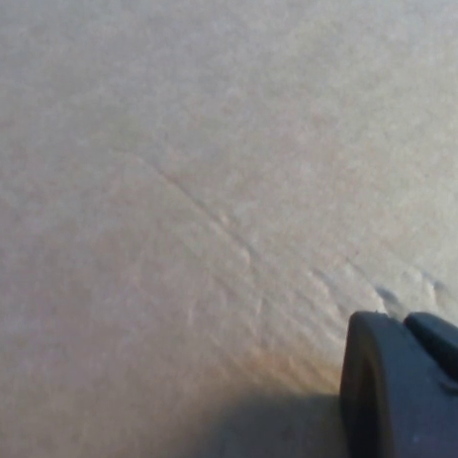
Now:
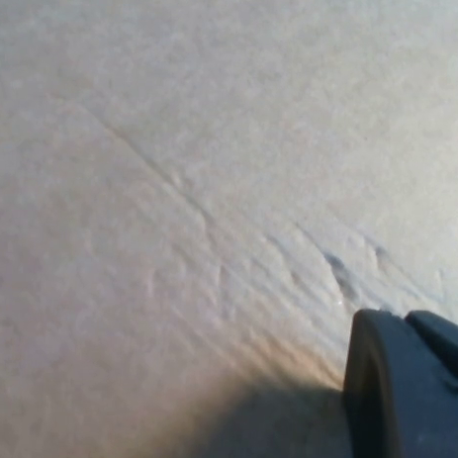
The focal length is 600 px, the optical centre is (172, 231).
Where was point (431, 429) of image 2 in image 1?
on the gripper
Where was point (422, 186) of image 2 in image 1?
out of view
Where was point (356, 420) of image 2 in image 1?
on the gripper
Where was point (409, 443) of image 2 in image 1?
on the gripper
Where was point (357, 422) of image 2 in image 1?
on the gripper
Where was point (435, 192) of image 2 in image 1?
out of view
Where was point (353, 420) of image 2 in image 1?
on the gripper
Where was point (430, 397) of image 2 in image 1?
on the gripper
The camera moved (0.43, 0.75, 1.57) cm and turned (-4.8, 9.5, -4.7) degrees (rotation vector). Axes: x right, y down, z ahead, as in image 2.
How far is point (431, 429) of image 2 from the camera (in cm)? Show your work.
Same point in image 1: it moves with the camera, so can't triangulate
Depth by eye ≈ 7.5 cm
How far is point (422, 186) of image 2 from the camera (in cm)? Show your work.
Same point in image 1: out of view, so can't triangulate
Depth by eye ≈ 14.7 cm
